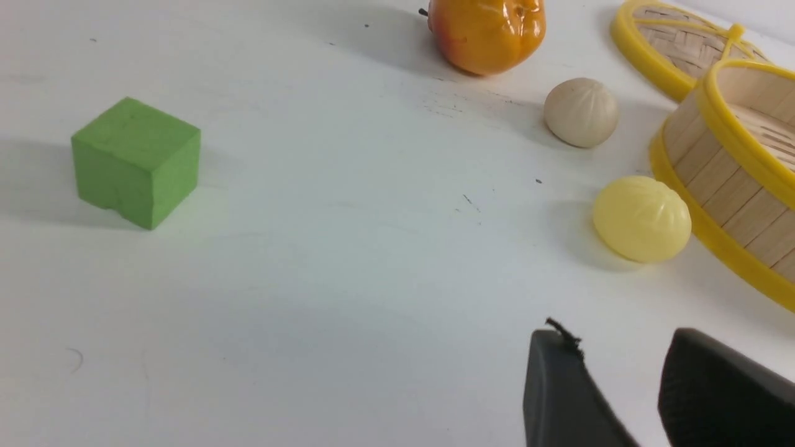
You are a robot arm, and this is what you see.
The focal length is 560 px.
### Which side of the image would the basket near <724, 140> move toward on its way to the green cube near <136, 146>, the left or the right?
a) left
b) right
a)

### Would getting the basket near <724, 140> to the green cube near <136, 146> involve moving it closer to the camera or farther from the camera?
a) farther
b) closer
b)

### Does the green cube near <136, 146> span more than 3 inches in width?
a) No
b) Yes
a)

